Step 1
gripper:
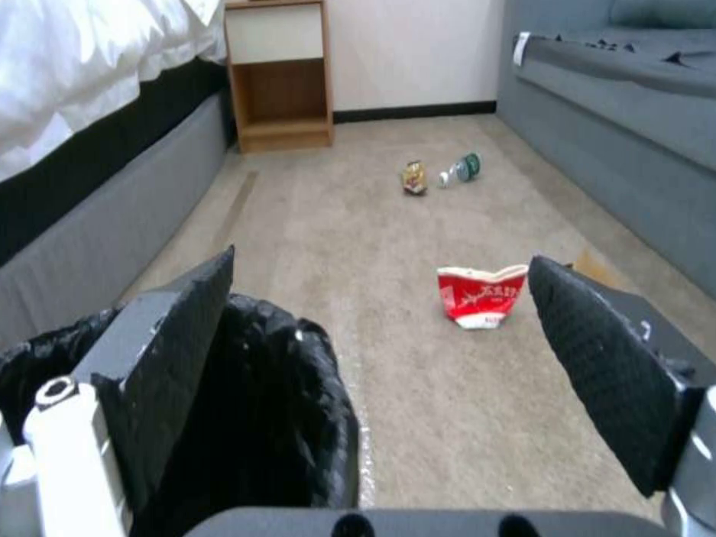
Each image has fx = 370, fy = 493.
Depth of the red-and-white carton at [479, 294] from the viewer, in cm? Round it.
Around 70 cm

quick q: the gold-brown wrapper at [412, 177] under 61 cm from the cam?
No

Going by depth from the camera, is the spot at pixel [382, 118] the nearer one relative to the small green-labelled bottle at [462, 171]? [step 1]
No

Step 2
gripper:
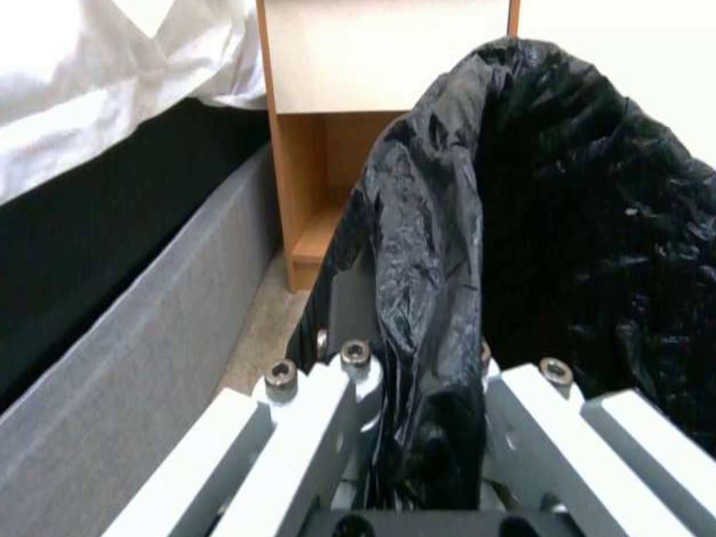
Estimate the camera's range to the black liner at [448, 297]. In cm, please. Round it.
Around 10 cm

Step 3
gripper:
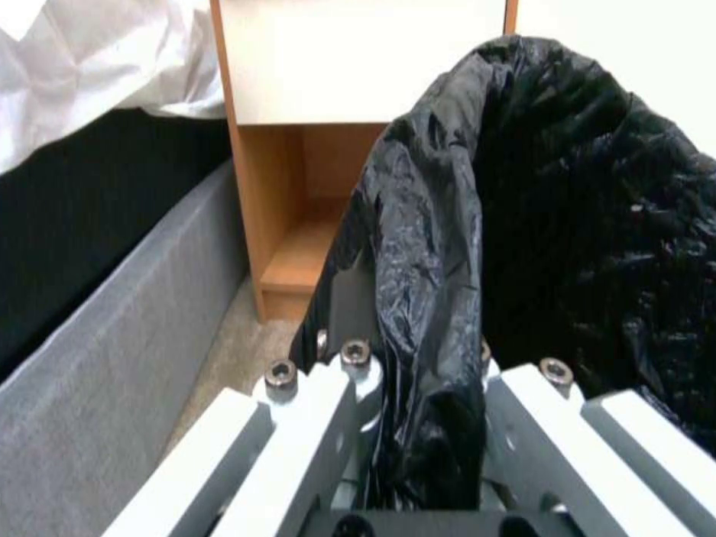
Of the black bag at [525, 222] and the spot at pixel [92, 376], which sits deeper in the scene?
The spot at pixel [92, 376]

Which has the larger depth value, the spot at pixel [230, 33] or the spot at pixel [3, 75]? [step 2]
The spot at pixel [230, 33]

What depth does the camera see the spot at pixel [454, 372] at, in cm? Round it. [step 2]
Around 9 cm

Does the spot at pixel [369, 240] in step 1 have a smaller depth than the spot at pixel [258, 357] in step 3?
No

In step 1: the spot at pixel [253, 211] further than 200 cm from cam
No

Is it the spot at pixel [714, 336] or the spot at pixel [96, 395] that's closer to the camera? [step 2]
The spot at pixel [714, 336]

